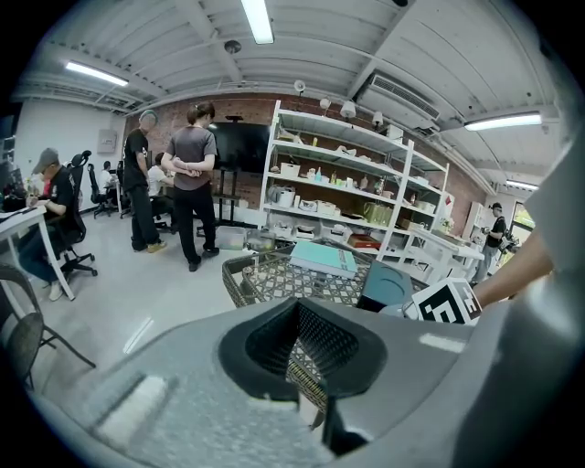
The point at column 311, row 119 has a depth from the camera of 1.5 m.
In camera coordinates, the point at column 237, row 301 has a depth of 0.3 m.
Checking the point at column 410, row 207 against the point at column 373, row 184, the farther from the camera turns out to be the point at column 373, row 184.
The camera sees the point at column 359, row 281 at a depth of 0.5 m.
The point at column 313, row 272 has a depth from the camera of 0.5 m.
The estimated depth of the point at column 398, row 249 from the camera is 2.3 m.
